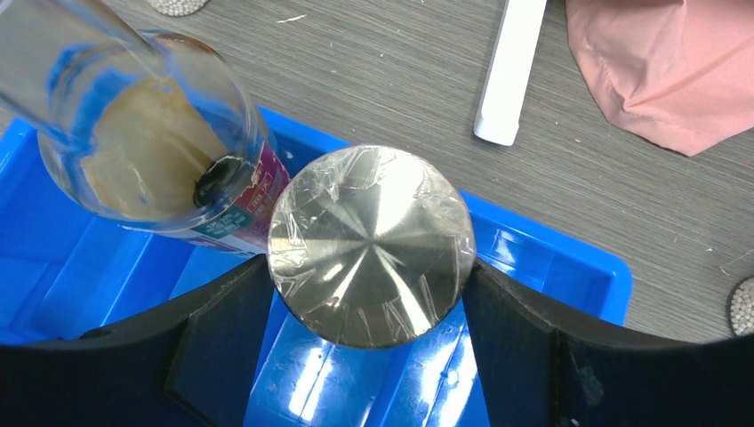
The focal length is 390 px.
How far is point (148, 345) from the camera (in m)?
0.07
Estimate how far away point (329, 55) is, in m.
0.32
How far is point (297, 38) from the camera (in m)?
0.32
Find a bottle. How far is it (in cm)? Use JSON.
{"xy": [158, 147], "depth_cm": 10.9}
